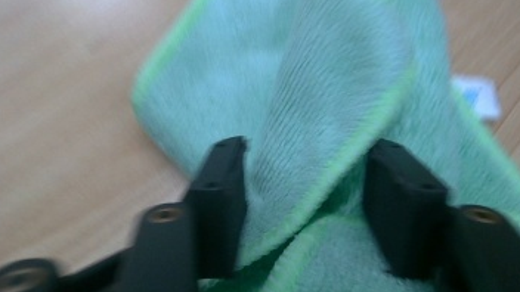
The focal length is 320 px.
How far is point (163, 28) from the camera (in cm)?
15.8
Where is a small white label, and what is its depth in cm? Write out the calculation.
Location: (477, 87)
Edge pixels: (467, 75), (499, 117)
Span in the image = sqrt((499 - 467)^2 + (117 - 75)^2) = 53 px
True span: about 2.5 cm
Depth = focal length * true span / span in the image = 320 * 2.5 / 53 = 15.1 cm
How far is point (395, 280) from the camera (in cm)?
7.9
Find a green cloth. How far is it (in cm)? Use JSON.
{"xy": [308, 71], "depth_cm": 11.0}
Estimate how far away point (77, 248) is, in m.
0.124
